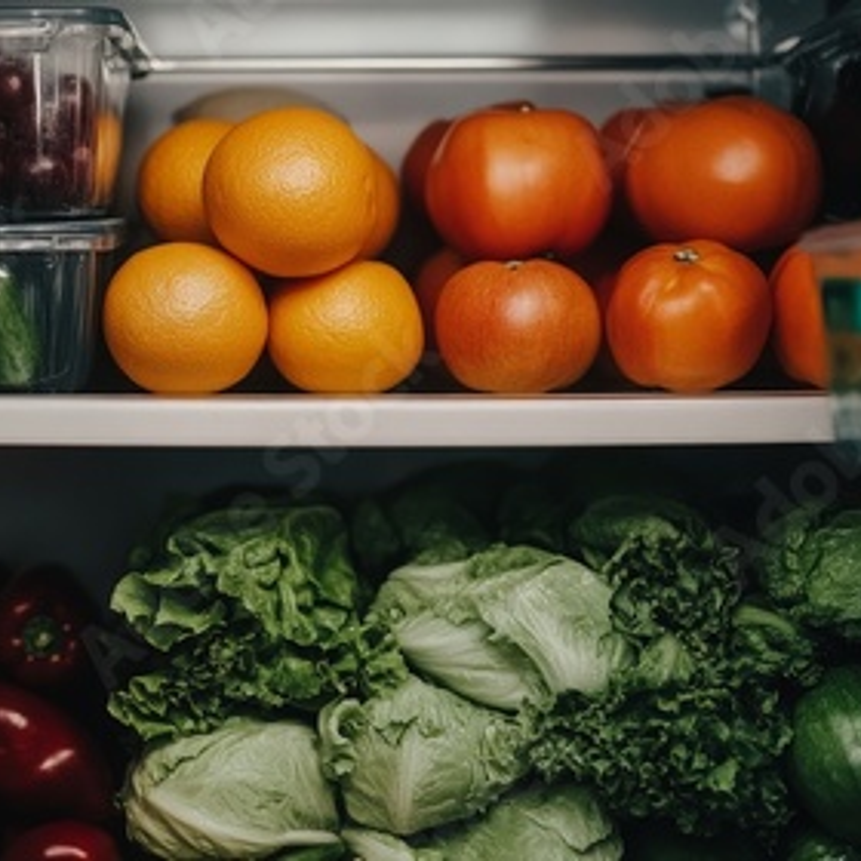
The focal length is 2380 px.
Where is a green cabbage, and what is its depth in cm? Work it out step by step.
Pixel: (505, 625)
Endpoints: (373, 607), (625, 641)
Span in the image = √((625 - 373)² + (641 - 607)²) = 254 px
Physical span ≈ 11.4 cm
Distance from the camera = focal length · physical span / span in the image = 2380 · 11.4 / 254 = 106.8 cm
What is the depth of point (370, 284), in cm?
108.2
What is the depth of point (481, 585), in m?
1.08
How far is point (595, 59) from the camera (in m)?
1.24
